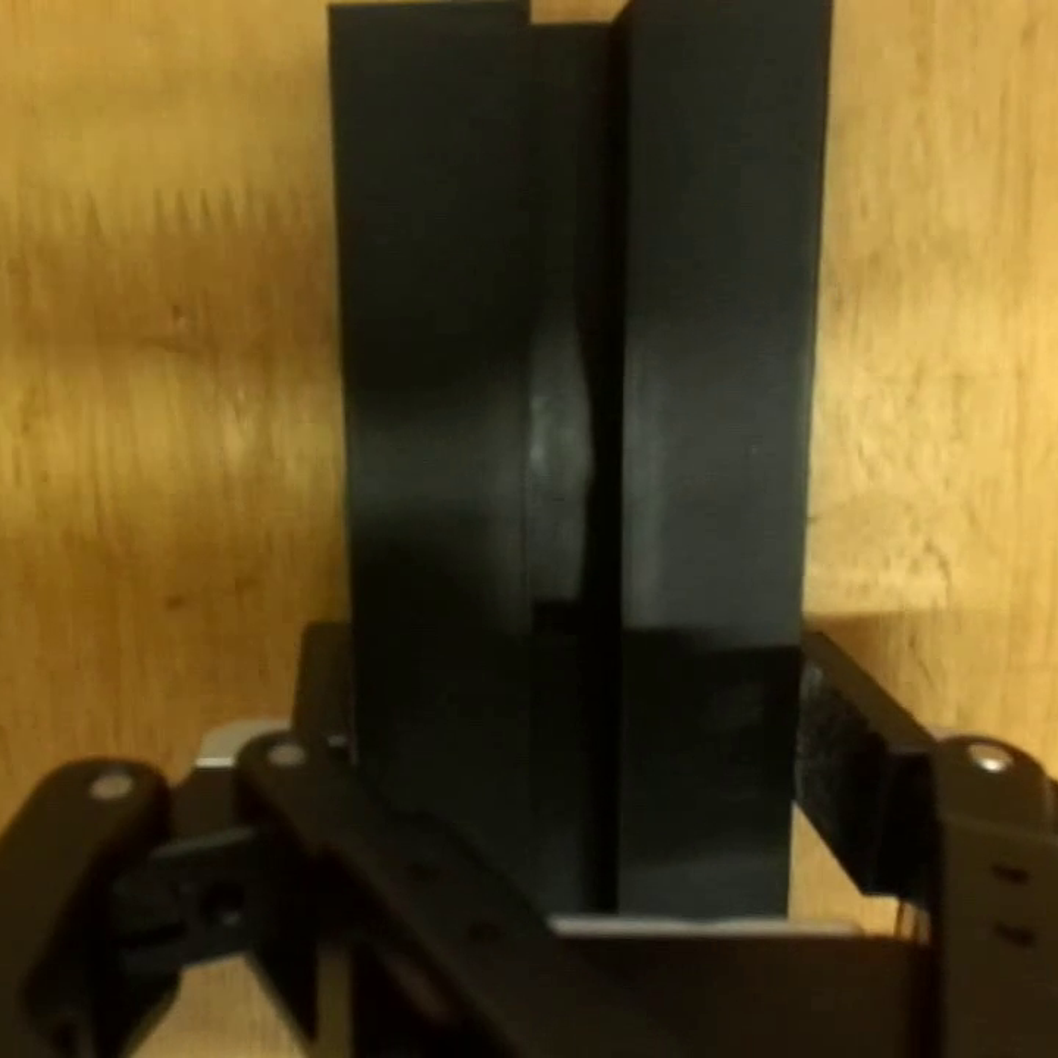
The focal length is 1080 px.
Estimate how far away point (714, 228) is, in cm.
13.5
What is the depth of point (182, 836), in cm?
11.3
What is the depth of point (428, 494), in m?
0.14
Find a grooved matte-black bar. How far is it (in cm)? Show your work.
Position in the image: (432, 71)
Endpoints: (347, 449), (526, 442)
Apparent size = √((526 − 347)² + (449 − 442)²) = 179 px
Physical size ≈ 2.3 cm
Distance = focal length × physical size ÷ apparent size = 1080 × 2.3 ÷ 179 = 13.9 cm
